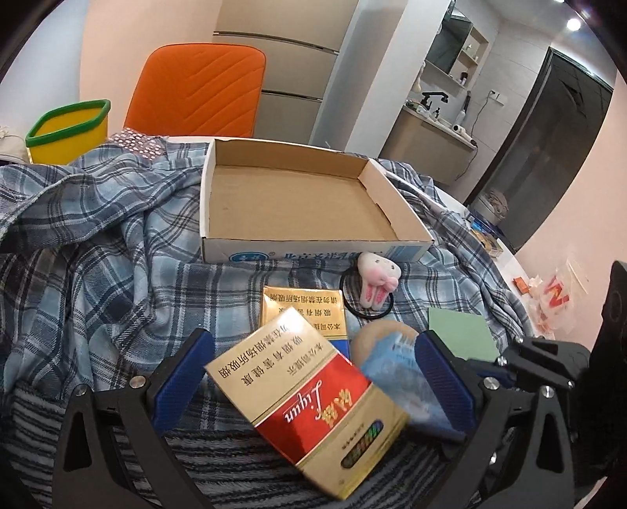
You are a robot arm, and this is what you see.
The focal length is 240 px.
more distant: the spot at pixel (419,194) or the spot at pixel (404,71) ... spot at pixel (404,71)
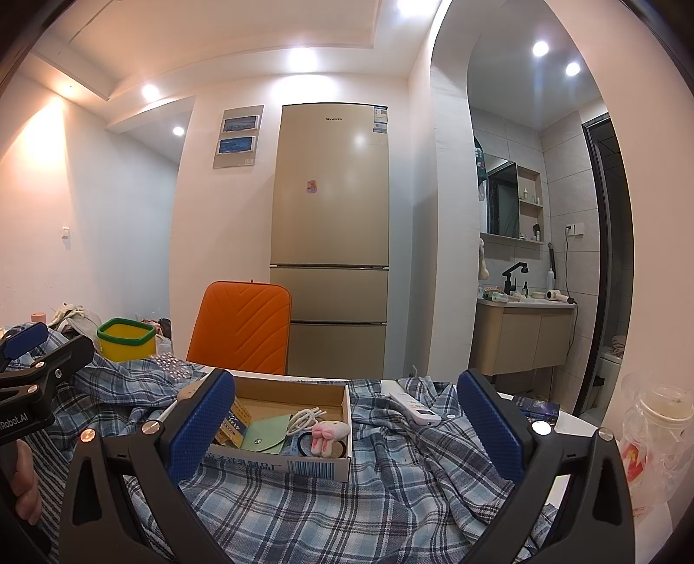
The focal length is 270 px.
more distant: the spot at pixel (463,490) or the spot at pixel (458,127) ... spot at pixel (458,127)
